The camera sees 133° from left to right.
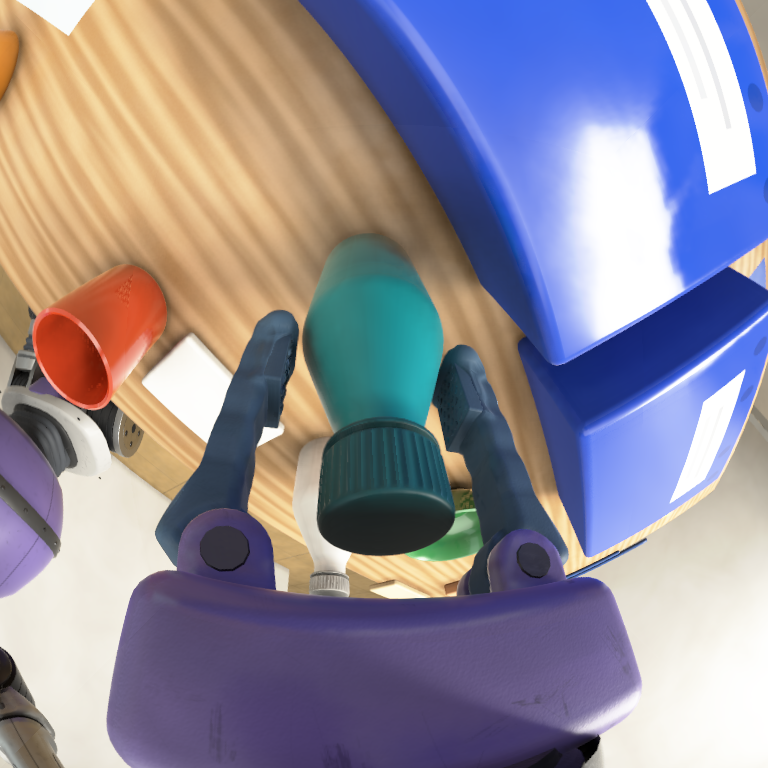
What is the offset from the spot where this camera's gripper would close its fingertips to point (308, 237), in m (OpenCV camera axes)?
(-0.043, -0.085, 0.061)

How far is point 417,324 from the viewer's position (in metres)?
0.111

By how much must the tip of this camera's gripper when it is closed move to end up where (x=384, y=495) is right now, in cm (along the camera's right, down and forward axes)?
(0.6, 3.2, -7.4)

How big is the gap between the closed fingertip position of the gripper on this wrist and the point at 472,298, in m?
0.128

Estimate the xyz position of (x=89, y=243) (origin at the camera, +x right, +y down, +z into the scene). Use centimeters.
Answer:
(-23.2, -11.1, 17.0)

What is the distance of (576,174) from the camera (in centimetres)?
8.4

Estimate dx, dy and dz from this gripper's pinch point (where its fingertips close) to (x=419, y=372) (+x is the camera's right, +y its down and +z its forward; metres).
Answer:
(0.017, 0.007, -0.035)

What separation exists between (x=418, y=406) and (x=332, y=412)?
2.5 cm

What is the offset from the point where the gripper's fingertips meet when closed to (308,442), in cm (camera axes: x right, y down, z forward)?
(-6.4, 6.5, 16.5)

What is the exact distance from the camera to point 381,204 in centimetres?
18.6

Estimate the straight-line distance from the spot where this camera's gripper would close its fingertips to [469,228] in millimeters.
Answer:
83

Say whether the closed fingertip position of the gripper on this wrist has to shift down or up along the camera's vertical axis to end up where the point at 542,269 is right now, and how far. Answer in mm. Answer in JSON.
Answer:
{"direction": "up", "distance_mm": 32}

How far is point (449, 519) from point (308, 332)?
0.084 meters

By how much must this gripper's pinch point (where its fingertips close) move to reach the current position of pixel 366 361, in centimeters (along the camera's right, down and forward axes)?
(0.1, 0.4, -4.0)

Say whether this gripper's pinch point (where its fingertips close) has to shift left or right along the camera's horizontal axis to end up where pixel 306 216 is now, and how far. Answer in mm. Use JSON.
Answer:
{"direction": "left", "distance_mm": 43}

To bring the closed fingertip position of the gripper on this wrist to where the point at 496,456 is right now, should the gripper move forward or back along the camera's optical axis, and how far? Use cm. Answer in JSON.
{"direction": "back", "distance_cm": 4.2}

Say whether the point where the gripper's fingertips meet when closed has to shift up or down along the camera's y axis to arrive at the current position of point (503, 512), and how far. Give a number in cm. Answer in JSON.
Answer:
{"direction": "down", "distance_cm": 4.4}

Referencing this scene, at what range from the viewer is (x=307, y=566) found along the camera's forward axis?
7.285 feet

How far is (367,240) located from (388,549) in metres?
0.157

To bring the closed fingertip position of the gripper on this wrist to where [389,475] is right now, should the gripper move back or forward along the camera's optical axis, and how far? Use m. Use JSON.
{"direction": "back", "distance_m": 0.071}
